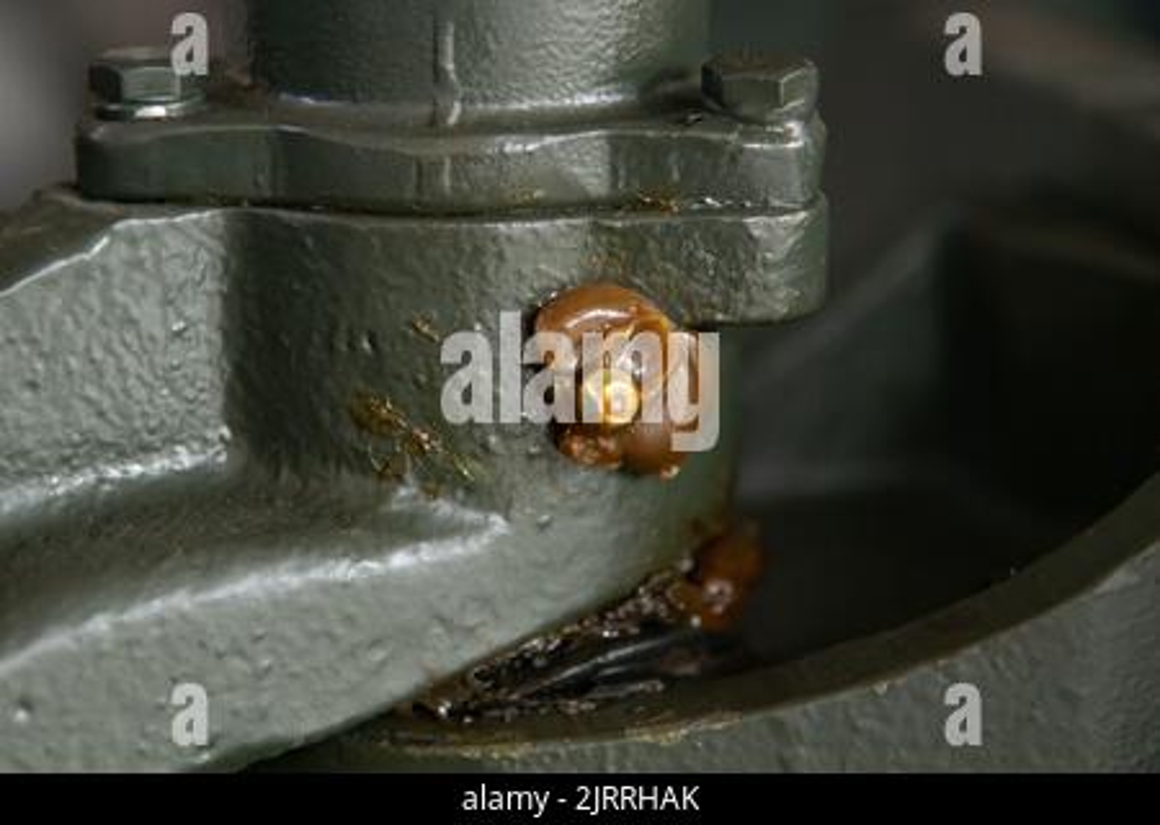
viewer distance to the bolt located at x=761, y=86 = 37.9 centimetres
